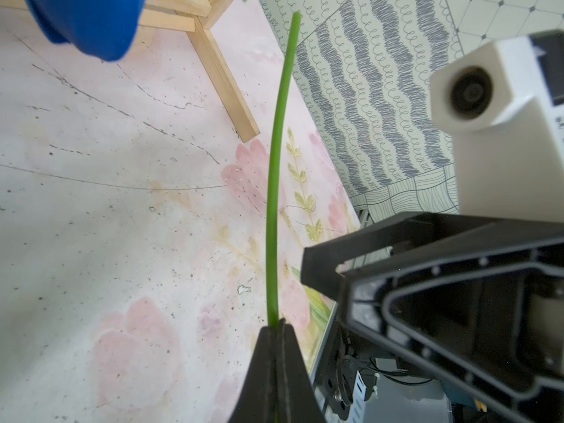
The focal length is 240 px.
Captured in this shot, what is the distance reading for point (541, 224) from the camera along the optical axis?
9.1 centimetres

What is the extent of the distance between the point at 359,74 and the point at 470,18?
181 millimetres

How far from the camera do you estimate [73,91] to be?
6.59 inches

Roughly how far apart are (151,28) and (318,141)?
33.2 centimetres

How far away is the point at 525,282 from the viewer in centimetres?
8.5

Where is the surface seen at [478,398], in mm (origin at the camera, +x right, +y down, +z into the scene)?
(65, 58, 82)

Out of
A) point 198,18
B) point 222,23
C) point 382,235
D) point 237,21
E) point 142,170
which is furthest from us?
point 237,21

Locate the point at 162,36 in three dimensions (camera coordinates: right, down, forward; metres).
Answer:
(-0.127, -0.174, 0.243)

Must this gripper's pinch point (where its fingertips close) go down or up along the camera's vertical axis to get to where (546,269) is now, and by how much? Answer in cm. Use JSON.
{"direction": "up", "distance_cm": 3.1}

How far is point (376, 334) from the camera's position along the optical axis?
79mm

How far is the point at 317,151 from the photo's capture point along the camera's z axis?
18.62 inches

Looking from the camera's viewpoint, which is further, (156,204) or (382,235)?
(156,204)

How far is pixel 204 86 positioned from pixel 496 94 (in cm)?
26.6

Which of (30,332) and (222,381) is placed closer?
(30,332)

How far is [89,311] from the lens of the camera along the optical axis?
14.6 cm

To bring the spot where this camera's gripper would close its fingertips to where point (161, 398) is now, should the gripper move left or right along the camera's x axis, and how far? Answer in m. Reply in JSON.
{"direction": "left", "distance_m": 0.081}

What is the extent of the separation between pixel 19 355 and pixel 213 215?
151 mm

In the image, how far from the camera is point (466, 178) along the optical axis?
0.412 ft

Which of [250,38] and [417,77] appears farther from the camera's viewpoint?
[417,77]

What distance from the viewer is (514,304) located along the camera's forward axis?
0.085m

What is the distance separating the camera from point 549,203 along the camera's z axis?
9.7cm

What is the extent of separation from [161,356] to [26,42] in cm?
22.3

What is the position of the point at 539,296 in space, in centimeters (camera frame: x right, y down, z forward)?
(8.8, 2.7, 8.5)

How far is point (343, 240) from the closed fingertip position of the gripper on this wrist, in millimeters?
51

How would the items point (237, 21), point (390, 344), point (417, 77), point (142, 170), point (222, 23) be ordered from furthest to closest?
point (417, 77) → point (237, 21) → point (222, 23) → point (142, 170) → point (390, 344)

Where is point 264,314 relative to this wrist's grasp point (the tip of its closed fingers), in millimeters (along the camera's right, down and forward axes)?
(-17, 56, 162)

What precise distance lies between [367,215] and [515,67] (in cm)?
53.3
